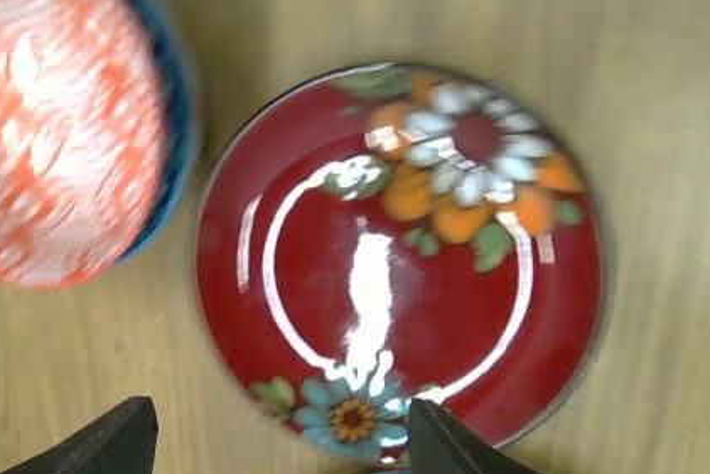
To avoid the red floral plate seen at (x=398, y=247), the gripper should sidestep left.
The red floral plate seen at (x=398, y=247) reaches the blue-rimmed bowl seen at (x=174, y=61) after moving, by the camera's directions, 0.077 metres left, 0.052 metres up and 0.050 metres back.
